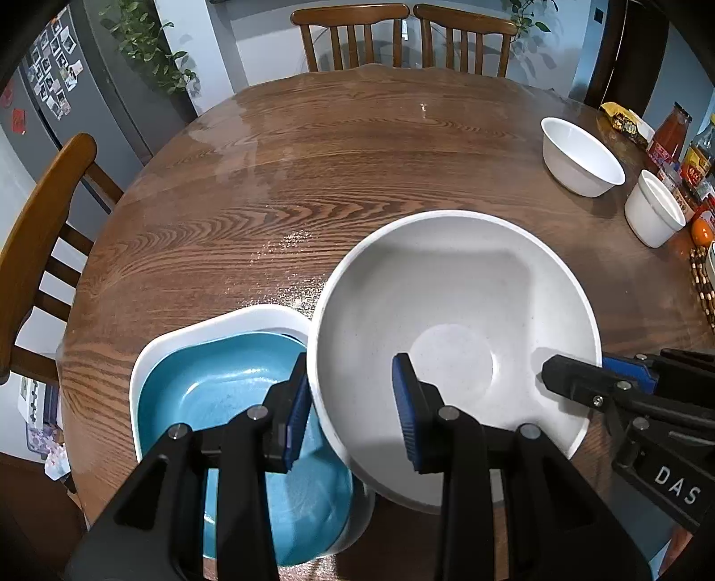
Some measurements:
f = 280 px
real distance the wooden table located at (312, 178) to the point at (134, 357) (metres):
0.230
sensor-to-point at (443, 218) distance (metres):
0.134
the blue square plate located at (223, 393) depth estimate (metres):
0.139
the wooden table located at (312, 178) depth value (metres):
0.241
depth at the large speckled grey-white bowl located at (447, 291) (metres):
0.156
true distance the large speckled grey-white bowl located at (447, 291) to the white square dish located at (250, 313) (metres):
0.114
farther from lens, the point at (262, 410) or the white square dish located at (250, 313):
white square dish located at (250, 313)
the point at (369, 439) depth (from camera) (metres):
0.110
